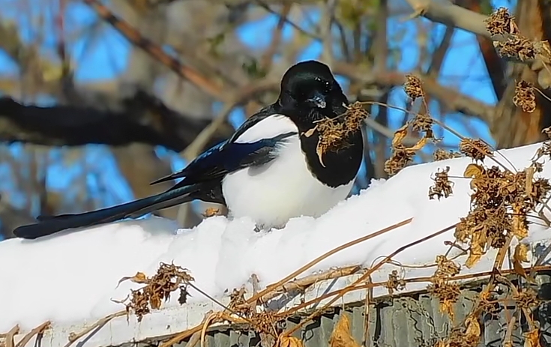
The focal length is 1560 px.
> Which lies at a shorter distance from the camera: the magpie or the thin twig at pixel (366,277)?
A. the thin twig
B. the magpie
A.
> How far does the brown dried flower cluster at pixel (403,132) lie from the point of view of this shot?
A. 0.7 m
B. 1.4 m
B.
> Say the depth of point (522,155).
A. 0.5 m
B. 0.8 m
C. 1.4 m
C.
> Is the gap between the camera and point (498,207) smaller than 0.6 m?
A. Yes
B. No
B.
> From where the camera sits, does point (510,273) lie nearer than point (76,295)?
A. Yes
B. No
A.
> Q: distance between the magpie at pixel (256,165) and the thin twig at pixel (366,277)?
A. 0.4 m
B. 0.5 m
B.
